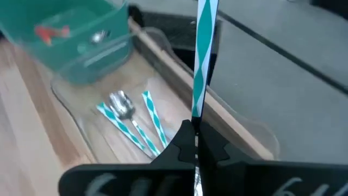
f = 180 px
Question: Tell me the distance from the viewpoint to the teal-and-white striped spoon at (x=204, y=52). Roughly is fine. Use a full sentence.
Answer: The teal-and-white striped spoon at (x=204, y=52) lies at roughly 9 centimetres from the camera.

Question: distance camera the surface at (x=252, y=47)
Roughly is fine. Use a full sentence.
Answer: Measured from the camera, the surface at (x=252, y=47) is 155 centimetres away.

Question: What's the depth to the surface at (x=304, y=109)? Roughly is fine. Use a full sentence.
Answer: From the viewpoint of this photo, the surface at (x=304, y=109) is 123 centimetres away.

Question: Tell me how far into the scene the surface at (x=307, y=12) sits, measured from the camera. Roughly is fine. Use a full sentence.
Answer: From the lens, the surface at (x=307, y=12) is about 182 centimetres away.

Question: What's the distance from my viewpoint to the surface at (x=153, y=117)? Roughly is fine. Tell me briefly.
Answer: The surface at (x=153, y=117) is at a depth of 29 centimetres.

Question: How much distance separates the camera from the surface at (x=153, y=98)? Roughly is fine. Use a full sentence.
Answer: Looking through the camera, the surface at (x=153, y=98) is about 33 centimetres away.

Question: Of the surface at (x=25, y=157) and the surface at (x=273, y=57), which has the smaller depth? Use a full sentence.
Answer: Checking the surface at (x=25, y=157) against the surface at (x=273, y=57), the one with less depth is the surface at (x=25, y=157).

